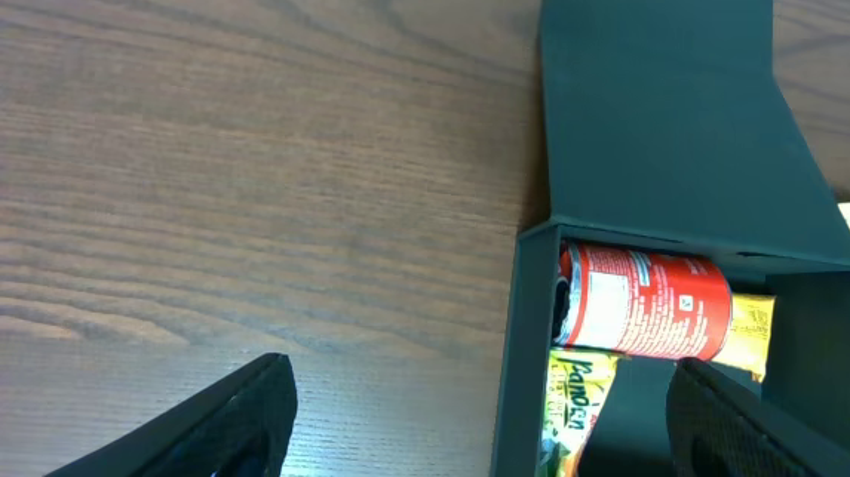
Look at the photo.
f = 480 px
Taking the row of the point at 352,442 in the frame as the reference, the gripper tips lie above it.
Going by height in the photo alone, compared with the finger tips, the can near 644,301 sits higher.
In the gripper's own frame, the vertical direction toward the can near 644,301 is down.
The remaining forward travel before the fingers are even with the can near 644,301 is 15.4 centimetres.
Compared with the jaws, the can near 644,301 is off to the right.
